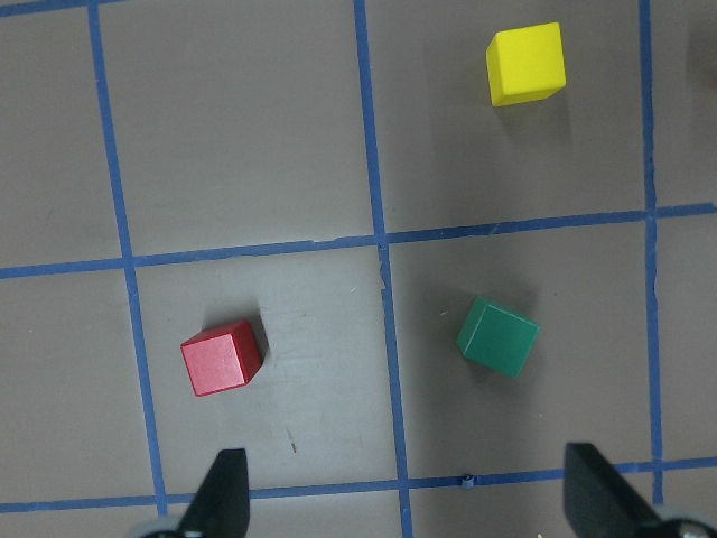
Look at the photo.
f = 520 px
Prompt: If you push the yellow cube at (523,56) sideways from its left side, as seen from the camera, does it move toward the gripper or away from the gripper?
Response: away from the gripper

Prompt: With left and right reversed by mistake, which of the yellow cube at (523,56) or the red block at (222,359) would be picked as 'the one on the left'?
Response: the yellow cube

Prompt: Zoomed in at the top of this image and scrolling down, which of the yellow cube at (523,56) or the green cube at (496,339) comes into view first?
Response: the yellow cube

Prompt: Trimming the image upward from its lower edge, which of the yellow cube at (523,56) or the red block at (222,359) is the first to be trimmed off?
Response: the red block

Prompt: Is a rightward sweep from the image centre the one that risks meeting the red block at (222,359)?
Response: no

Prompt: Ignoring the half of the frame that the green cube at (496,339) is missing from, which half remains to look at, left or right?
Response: right

